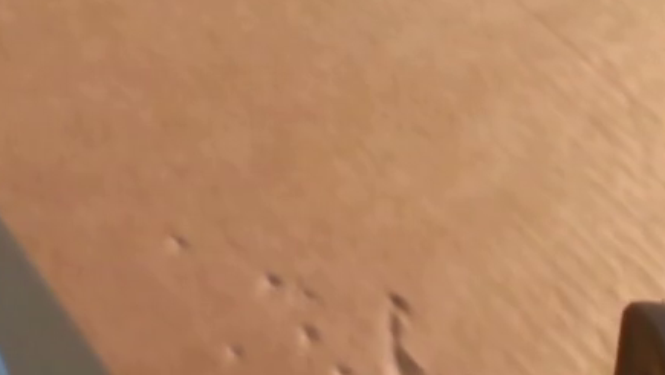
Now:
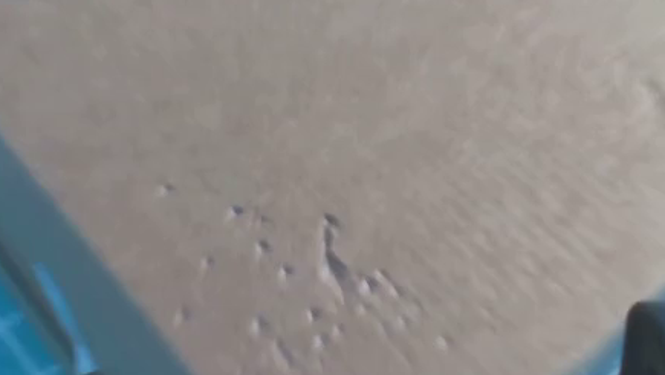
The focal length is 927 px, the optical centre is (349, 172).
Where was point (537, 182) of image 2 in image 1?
[655, 266]
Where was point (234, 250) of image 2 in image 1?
[269, 336]
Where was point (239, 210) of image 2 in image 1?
[275, 280]
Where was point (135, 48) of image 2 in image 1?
[138, 53]
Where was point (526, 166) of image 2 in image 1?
[640, 243]
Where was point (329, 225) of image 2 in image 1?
[396, 310]
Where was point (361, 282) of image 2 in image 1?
out of view
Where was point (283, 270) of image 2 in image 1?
[337, 370]
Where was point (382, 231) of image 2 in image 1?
[464, 321]
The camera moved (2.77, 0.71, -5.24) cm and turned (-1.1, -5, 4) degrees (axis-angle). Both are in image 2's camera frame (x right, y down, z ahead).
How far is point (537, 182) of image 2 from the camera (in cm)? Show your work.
In image 1: (655, 266)
Lens distortion: small
Without the rotation = (655, 266) rotated by (1.1, 5, -4) degrees = (752, 226)
Shift in x = 752 - 537 = 215 px
Pixels from centre = 752 - 349 = 403 px
Depth = (focal length · move right - pixels from centre · move ahead) / shift = (927 · 2.77 - 403 · (-5.24)) / 215 = (2567.79 - (-2111.72)) / 215 = 4679.51 / 215 = 21.8 cm
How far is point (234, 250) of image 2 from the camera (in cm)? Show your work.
In image 1: (269, 336)
Lens distortion: small
Without the rotation = (269, 336) rotated by (1.1, 5, -4) degrees = (361, 320)
Shift in x = 361 - 234 = 127 px
Pixels from centre = 361 - 349 = 12 px
Depth = (focal length · move right - pixels from centre · move ahead) / shift = (927 · 2.77 - 12 · (-5.24)) / 127 = (2567.79 - (-62.88)) / 127 = 2630.67 / 127 = 20.7 cm
